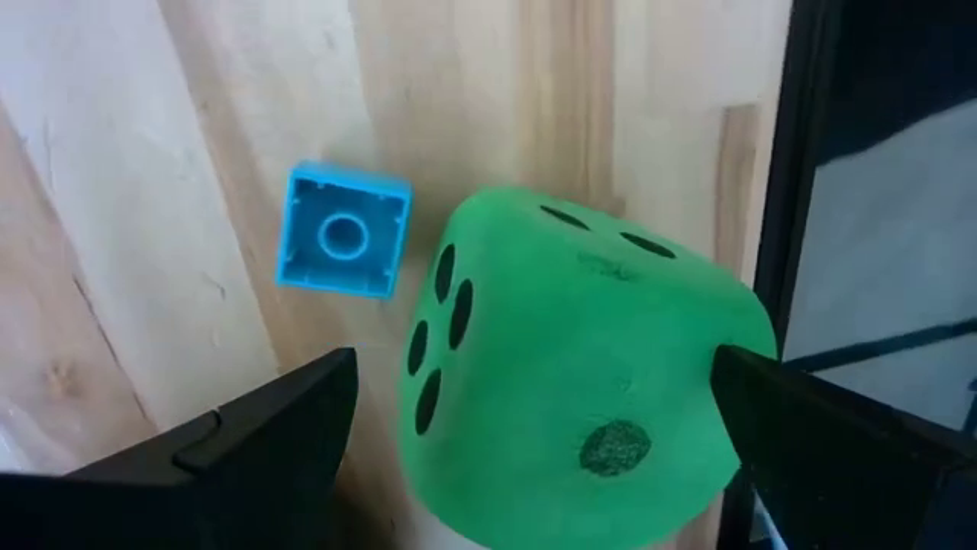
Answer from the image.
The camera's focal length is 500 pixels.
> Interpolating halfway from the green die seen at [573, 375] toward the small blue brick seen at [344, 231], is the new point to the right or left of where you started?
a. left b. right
a. left
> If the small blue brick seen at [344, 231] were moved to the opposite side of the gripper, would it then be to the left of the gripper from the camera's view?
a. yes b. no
b. no
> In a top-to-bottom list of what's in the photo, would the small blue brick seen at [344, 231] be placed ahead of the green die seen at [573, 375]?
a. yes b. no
a. yes
